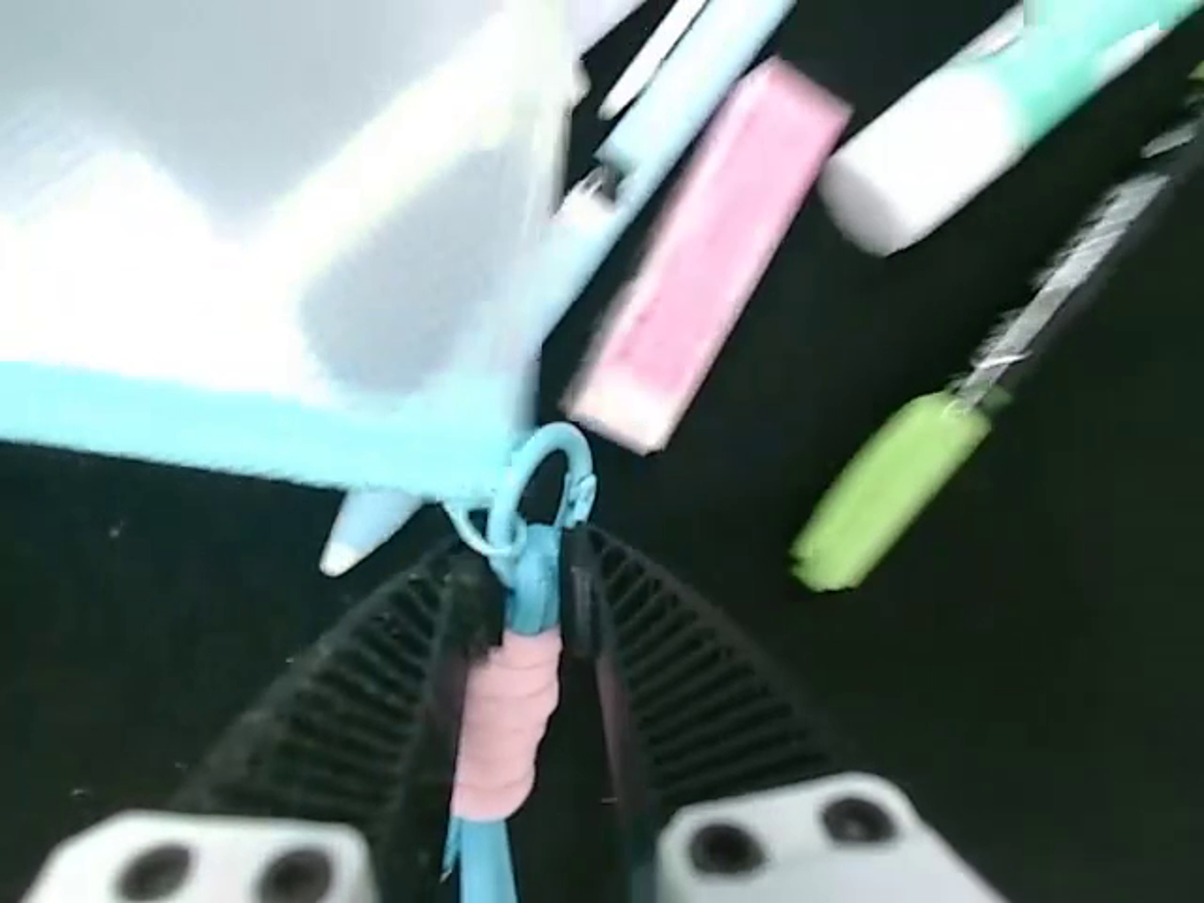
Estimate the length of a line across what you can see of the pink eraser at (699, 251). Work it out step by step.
Physical size ~ 1.9 cm
Edges: (657, 228), (757, 284)
Size in the image = sqrt((757 - 657)**2 + (284 - 228)**2) = 115 px
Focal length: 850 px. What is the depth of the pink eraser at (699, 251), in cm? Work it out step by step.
Distance = focal length * physical size / size in the image = 850 * 1.9 / 115 = 14.0 cm
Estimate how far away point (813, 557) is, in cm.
16.6
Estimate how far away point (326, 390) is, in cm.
14.6
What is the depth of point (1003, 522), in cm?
18.0
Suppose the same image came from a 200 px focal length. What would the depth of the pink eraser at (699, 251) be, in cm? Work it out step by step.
Distance = focal length * physical size / size in the image = 200 * 1.9 / 115 = 3.3 cm
